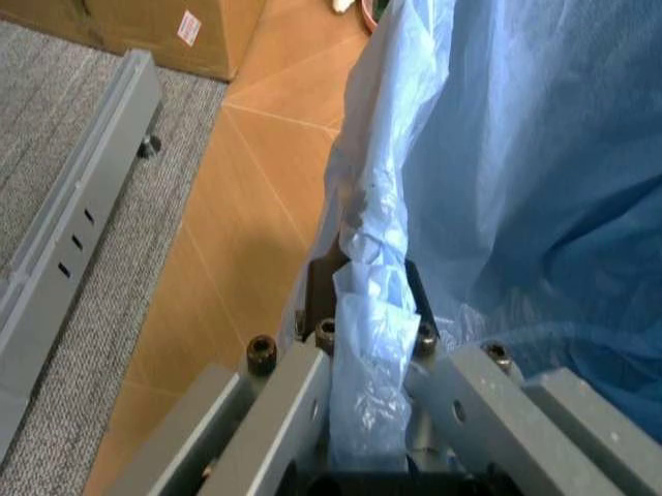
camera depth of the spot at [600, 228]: 19.9 cm.
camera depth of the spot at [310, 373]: 8.1 cm.
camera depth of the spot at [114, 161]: 46.9 cm.
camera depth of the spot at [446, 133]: 19.6 cm.
